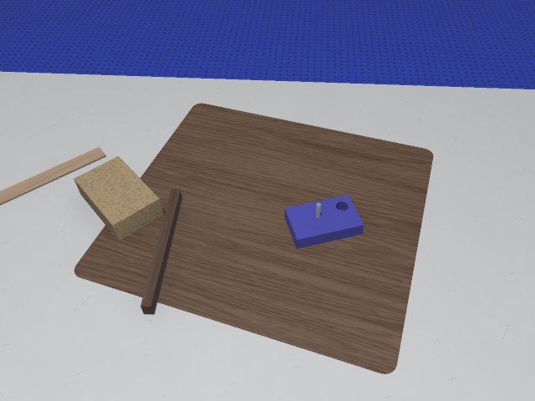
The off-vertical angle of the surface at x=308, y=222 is 90 degrees.
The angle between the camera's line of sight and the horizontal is 48 degrees.
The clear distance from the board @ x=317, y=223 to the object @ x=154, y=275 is 0.14m.
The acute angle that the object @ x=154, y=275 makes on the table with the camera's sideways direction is 87 degrees.
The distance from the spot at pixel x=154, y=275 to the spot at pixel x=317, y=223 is 0.21m.
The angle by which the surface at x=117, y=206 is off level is 0 degrees.
